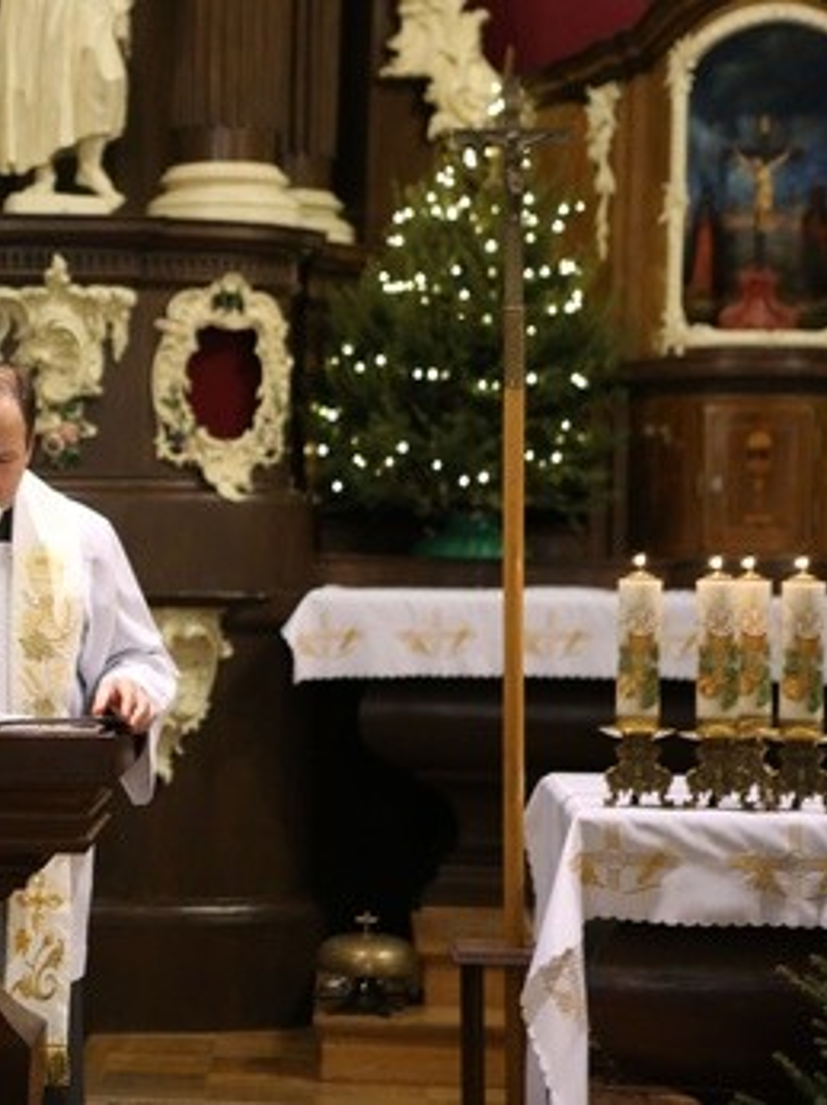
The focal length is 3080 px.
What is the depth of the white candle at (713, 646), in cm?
616.8
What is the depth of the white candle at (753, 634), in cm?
614.1
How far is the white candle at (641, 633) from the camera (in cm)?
619.9
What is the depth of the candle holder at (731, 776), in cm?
617.6
